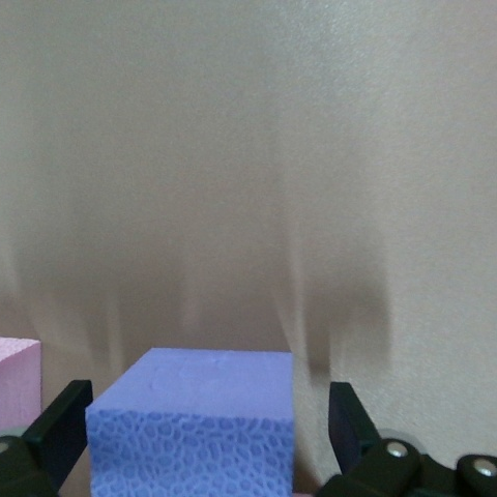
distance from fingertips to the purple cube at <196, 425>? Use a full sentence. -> From the end effector fingertips to the purple cube at <196, 425> it is 56 millimetres.
